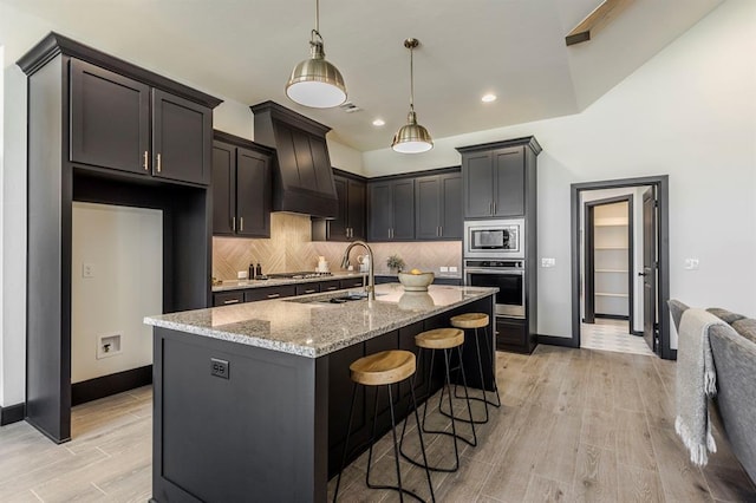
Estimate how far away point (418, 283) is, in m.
2.727
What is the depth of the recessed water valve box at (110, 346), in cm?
333.8
